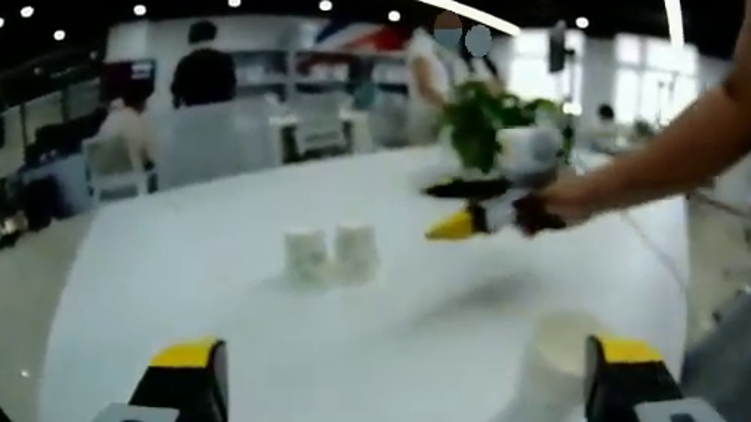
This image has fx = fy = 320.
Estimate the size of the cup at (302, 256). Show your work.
True size ~ 5.9 cm
Edges: (285, 256), (328, 256)
Size in pixels = 328 - 285 = 43 px
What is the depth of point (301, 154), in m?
2.830
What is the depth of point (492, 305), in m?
0.395
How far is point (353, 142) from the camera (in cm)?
314.2
